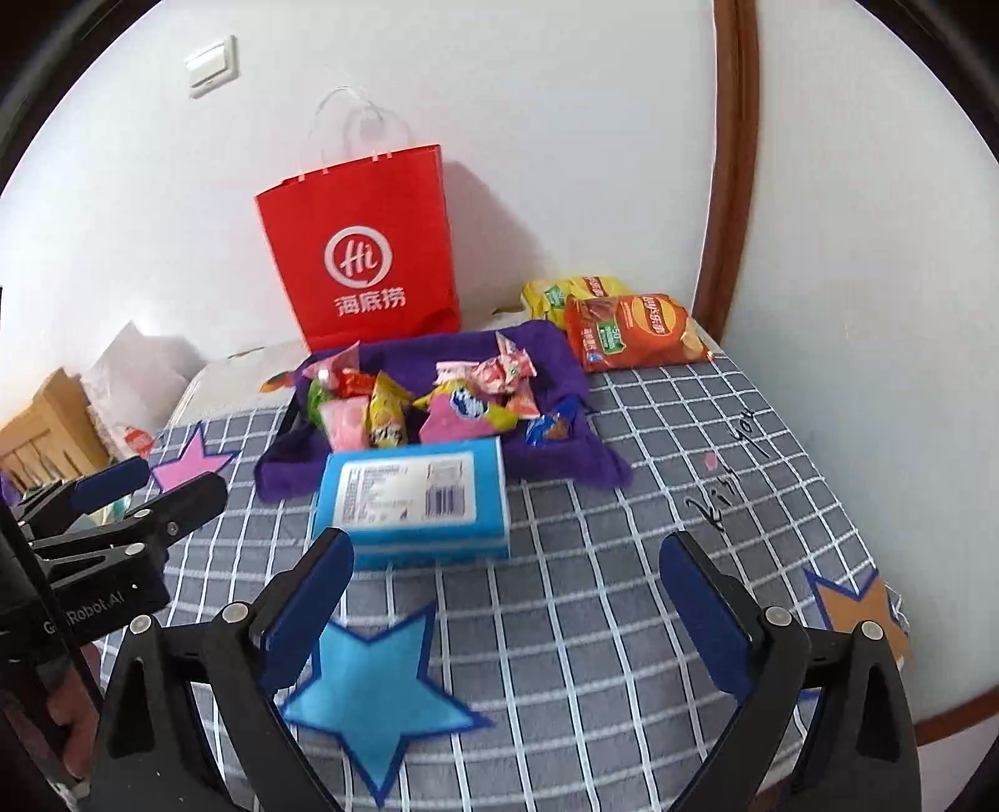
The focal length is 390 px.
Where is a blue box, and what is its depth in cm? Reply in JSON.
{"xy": [411, 506], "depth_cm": 28.2}
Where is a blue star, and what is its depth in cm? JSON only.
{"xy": [369, 694], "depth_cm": 22.0}
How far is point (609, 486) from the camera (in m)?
0.352
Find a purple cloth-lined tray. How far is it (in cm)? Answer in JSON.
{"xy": [289, 469], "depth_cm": 34.0}
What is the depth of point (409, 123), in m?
0.398
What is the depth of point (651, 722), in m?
0.197
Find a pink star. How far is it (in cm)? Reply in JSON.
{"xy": [195, 461], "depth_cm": 39.2}
